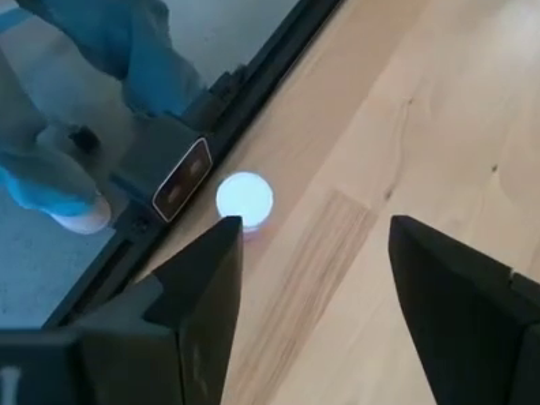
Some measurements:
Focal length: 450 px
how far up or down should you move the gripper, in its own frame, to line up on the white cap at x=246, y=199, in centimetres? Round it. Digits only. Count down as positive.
3

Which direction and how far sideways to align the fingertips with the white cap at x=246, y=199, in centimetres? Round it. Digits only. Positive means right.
-3

